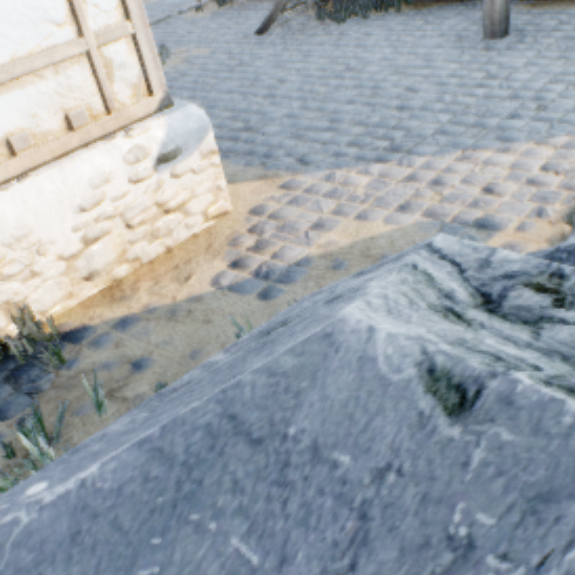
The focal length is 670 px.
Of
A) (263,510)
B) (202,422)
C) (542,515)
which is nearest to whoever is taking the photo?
(542,515)

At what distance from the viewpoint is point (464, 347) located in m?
1.71

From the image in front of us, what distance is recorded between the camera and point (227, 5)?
1434 centimetres

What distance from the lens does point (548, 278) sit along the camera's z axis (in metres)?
2.25

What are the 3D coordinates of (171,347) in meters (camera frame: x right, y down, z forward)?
(-0.79, 0.42, 4.53)

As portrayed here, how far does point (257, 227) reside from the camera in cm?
577

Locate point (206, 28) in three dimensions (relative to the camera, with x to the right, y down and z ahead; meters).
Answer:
(-1.50, -4.77, 12.84)

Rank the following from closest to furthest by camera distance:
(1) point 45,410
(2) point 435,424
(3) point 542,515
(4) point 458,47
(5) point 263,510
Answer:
(3) point 542,515, (2) point 435,424, (5) point 263,510, (1) point 45,410, (4) point 458,47

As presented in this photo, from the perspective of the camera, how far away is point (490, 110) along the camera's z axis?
698 cm

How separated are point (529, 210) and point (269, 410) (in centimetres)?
398

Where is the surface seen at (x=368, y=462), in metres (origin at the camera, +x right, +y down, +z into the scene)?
(0.20, 0.43, 1.62)

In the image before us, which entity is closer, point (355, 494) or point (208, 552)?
point (355, 494)

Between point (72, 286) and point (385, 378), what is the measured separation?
3.99 meters

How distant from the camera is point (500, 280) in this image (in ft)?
7.52

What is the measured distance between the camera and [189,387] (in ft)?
7.63

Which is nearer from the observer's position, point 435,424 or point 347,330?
point 435,424

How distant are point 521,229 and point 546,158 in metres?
1.22

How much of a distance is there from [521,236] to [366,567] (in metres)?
3.82

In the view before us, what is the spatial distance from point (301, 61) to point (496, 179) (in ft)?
16.1

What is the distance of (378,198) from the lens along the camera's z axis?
19.0 ft

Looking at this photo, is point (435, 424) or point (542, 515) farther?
point (435, 424)

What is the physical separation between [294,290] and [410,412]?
3239mm

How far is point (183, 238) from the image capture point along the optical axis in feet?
19.0
